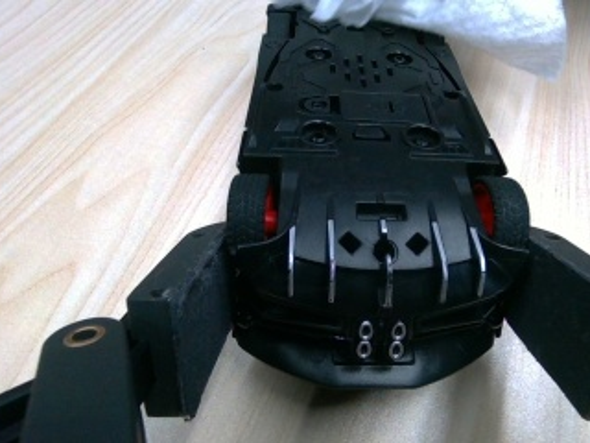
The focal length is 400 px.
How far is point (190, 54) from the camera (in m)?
0.186
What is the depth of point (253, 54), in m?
0.185
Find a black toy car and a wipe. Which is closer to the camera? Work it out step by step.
Black toy car: pixel (378, 231), depth ≈ 7.5 cm
Wipe: pixel (517, 28), depth ≈ 13.5 cm
Comparison: 7.5 < 13.5
Closer to the camera: black toy car
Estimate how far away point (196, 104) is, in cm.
16.8
